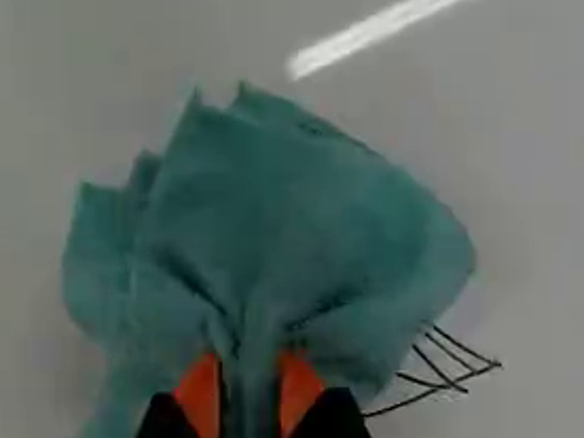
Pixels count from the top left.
the surface at (77,398) z distance from camera	9.3 in
the surface at (403,85) depth from viewpoint	11.3 in
farther one between the surface at (119,9) and the surface at (79,381)	The surface at (119,9)
the surface at (403,85)–the surface at (62,354) distance	8.9 in
the surface at (111,96) range from camera	10.7 in
